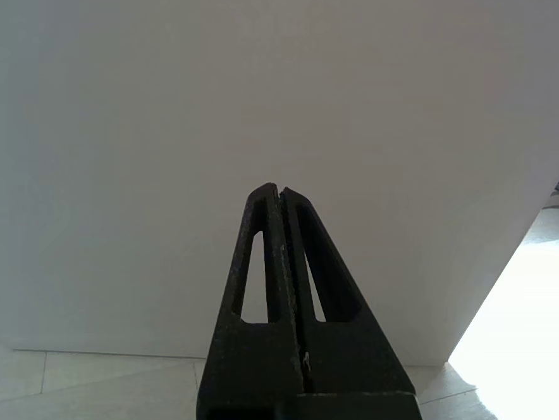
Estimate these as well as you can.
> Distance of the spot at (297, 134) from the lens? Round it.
roughly 20 in
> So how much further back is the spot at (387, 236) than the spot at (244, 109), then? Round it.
roughly 6 in
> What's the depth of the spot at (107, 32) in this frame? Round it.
roughly 16 in
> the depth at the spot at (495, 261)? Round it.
roughly 27 in
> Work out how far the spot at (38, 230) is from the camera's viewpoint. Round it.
roughly 23 in
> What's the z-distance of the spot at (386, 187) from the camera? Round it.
roughly 22 in
